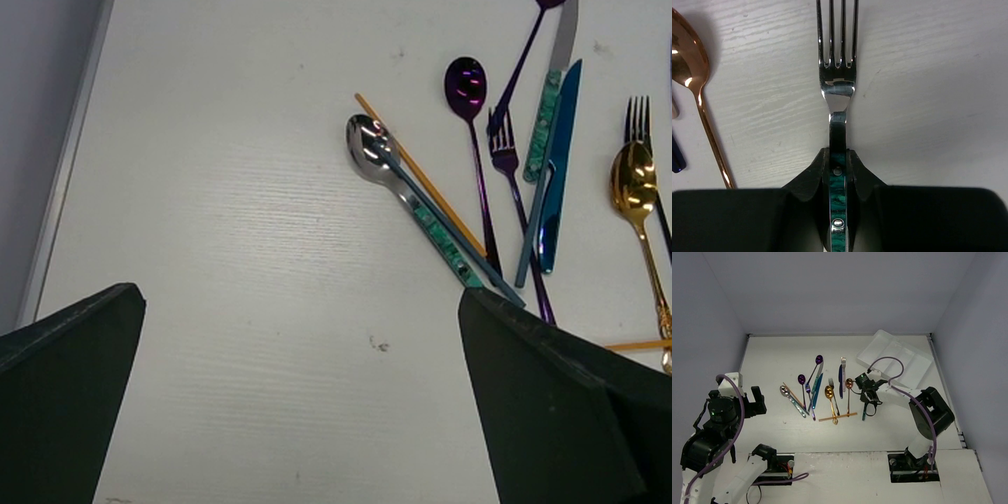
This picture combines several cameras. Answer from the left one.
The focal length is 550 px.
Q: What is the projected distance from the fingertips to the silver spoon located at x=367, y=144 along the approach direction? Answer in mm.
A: Approximately 270 mm
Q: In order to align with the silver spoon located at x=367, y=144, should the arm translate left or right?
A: Right
